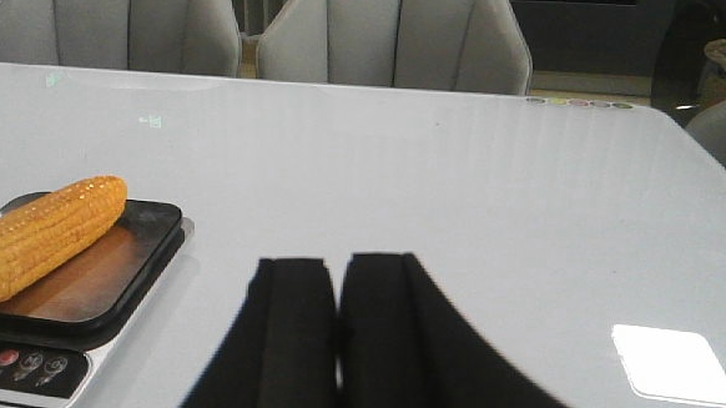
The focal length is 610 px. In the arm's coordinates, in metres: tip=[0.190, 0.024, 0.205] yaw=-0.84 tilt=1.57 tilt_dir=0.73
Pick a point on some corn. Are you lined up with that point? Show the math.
Corn: at (15, 248)
Going straight down, the gripper lands at: (338, 302)
Error right in the picture ~ -0.185 m
Error up in the picture ~ 0.216 m
Picture right, in the arm's axes = (cos(yaw), sin(yaw)) = (cos(-0.84), sin(-0.84)) = (0.667, -0.745)
Picture up, in the arm's axes = (-sin(yaw), cos(yaw)) = (0.745, 0.667)
Move = error right * picture right + error up * picture up = -0.185 * (0.667, -0.745) + 0.216 * (0.745, 0.667) = (0.038, 0.282) m
Goal = tip + move = (0.190, 0.024) + (0.038, 0.282) = (0.228, 0.306) m
Length of the move = sqrt(0.038**2 + 0.282**2) = 0.285 m
Lined up (within 0.02 m)? 0.285 >= 0.02, so no
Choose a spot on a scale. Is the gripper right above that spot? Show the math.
Scale: at (11, 363)
Going straight down, the gripper lands at: (338, 302)
Error right in the picture ~ -0.177 m
Error up in the picture ~ 0.174 m (measured parallel to the ground, though from here the point appears below the landing spot)
Picture right, in the arm's axes = (cos(yaw), sin(yaw)) = (cos(-0.84), sin(-0.84)) = (0.667, -0.745)
Picture up, in the arm's axes = (-sin(yaw), cos(yaw)) = (0.745, 0.667)
Move = error right * picture right + error up * picture up = -0.177 * (0.667, -0.745) + 0.174 * (0.745, 0.667) = (0.012, 0.248) m
Goal = tip + move = (0.190, 0.024) + (0.012, 0.248) = (0.202, 0.272) m
Length of the move = sqrt(0.012**2 + 0.248**2) = 0.248 m
Lined up (within 0.02 m)? 0.248 >= 0.02, so no
